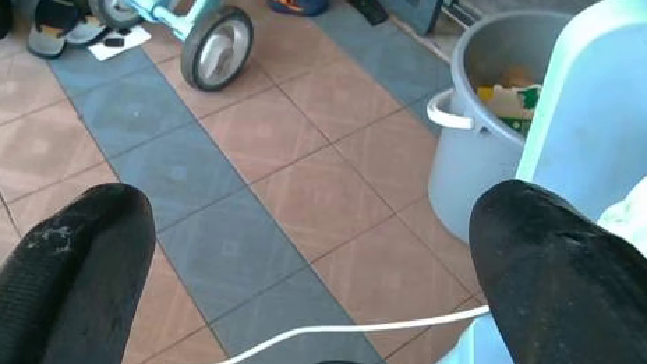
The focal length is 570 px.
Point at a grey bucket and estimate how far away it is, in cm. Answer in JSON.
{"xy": [478, 149], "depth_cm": 79.5}
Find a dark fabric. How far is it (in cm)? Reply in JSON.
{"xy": [618, 361], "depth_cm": 6.2}
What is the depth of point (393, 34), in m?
1.266
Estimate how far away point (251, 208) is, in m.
0.999
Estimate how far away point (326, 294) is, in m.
0.913
